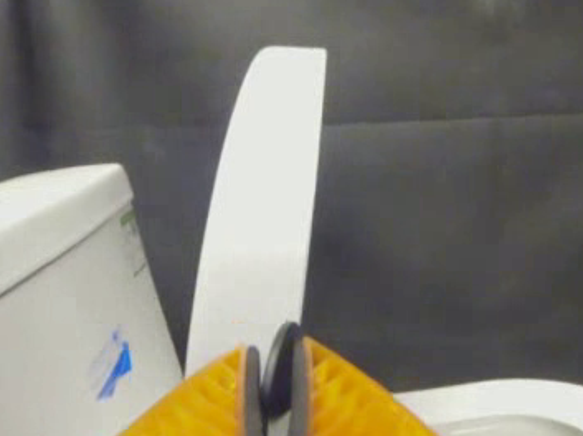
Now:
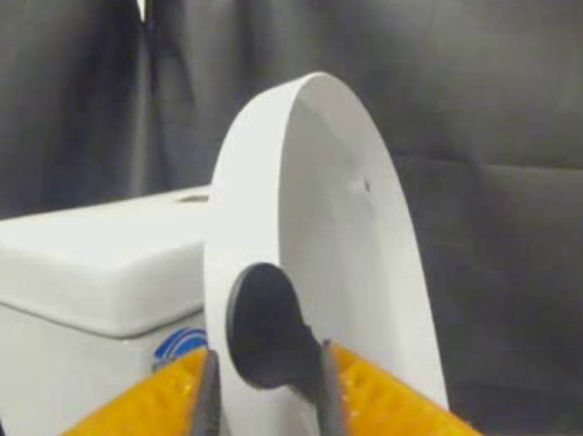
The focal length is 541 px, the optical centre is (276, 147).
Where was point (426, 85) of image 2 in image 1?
[201, 56]
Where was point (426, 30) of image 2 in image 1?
[197, 2]
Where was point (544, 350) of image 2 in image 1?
[361, 301]
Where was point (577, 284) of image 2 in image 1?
[379, 235]
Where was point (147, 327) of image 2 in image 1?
out of view
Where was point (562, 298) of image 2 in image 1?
[367, 249]
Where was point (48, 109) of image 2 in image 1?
out of view
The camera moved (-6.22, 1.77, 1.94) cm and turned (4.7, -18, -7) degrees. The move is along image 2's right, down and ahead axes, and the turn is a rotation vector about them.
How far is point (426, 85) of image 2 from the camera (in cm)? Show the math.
Same point in image 1: (201, 56)
Lens distortion: too large to triangulate
Depth ≈ 72.0 cm
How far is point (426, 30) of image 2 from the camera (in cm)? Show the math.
Same point in image 1: (197, 2)
Lens distortion: too large to triangulate
Depth ≈ 72.1 cm
